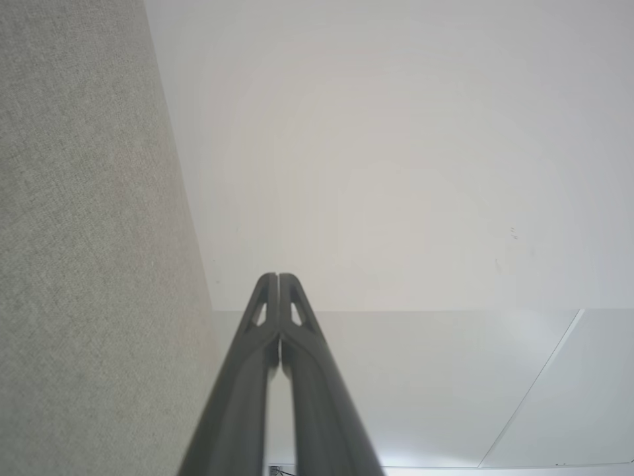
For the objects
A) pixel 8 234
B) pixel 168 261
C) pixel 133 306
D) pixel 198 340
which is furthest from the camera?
pixel 198 340

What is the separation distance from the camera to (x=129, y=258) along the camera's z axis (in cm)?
23.0

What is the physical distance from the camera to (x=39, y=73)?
14.5 cm

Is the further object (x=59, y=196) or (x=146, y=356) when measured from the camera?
(x=146, y=356)

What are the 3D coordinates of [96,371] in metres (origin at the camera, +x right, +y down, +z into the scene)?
(-0.142, 0.086, 0.193)

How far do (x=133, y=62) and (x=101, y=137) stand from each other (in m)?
0.094

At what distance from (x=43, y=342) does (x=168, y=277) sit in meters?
0.159

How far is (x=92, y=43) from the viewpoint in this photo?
18.9 centimetres

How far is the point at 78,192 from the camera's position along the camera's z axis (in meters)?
0.173

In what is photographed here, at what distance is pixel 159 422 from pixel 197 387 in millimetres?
128

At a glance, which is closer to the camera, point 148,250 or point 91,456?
point 91,456

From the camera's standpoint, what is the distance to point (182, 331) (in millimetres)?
347

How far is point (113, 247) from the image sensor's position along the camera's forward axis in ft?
0.689

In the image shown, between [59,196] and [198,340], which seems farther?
[198,340]

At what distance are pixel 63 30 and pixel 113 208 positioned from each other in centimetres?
11.1

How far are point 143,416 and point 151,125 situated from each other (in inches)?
10.09

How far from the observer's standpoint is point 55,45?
156 millimetres

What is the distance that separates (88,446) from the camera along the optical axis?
18.8cm

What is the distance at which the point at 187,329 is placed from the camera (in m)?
0.369

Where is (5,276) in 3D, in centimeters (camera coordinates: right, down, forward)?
(-13.9, 1.7, 12.7)

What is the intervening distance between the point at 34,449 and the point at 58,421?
0.056ft

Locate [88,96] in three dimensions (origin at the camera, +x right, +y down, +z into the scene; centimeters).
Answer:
(-14.6, -9.0, 18.5)

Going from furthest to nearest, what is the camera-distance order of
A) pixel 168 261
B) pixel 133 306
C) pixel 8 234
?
pixel 168 261 → pixel 133 306 → pixel 8 234
